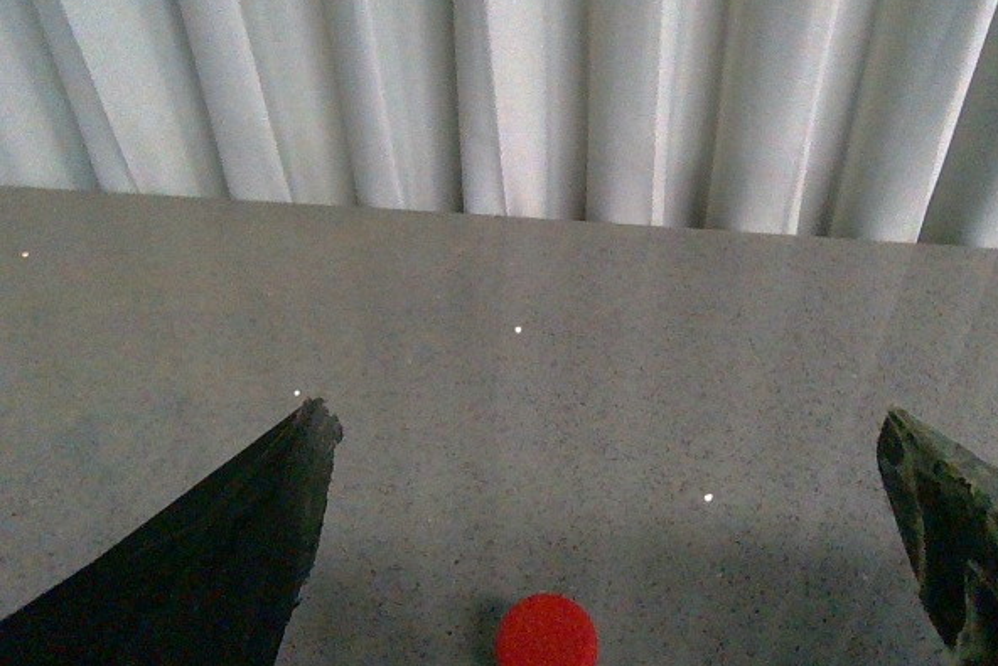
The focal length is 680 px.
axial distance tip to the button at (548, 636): 7.2 cm
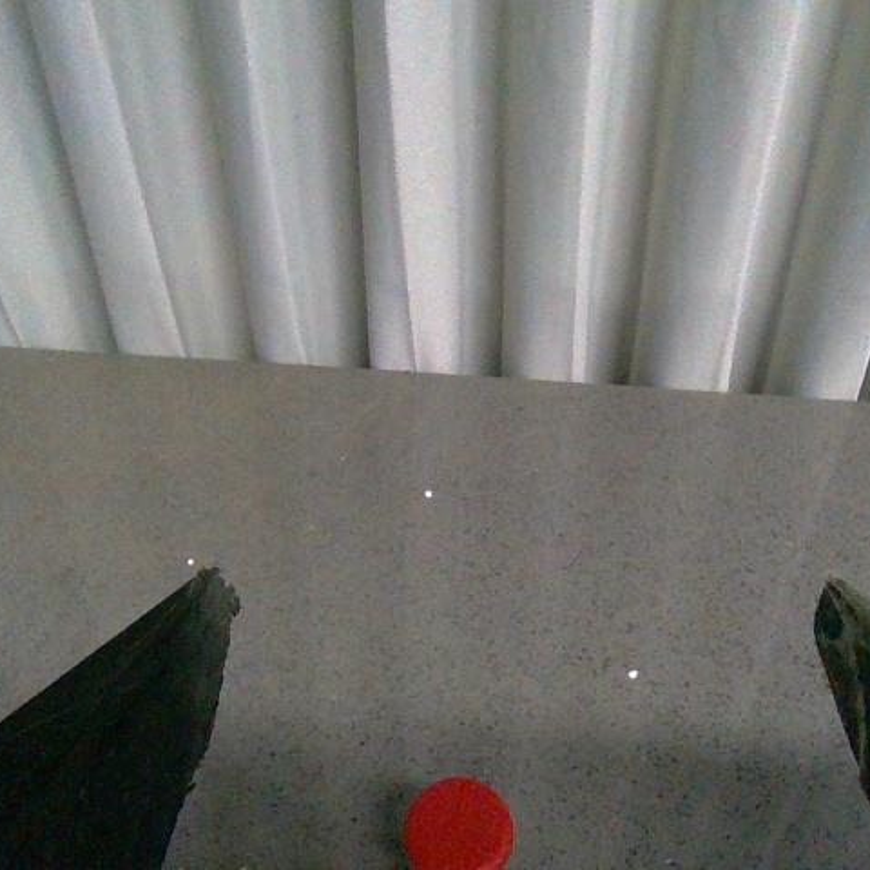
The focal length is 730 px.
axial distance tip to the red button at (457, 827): 7.0 cm
